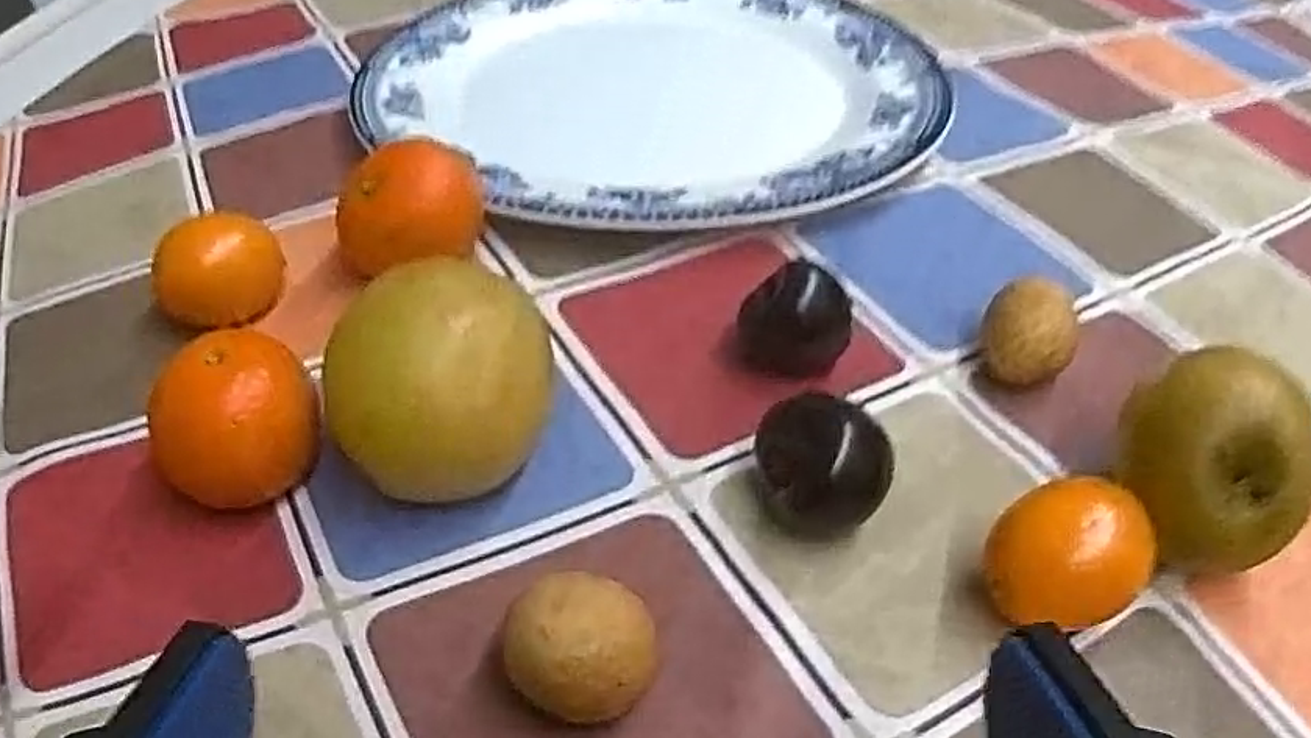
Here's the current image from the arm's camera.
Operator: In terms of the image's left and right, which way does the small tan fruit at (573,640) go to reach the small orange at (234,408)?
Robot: Left
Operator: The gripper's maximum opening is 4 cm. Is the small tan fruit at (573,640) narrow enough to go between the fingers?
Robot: Yes
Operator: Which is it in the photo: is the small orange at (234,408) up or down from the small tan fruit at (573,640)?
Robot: Up
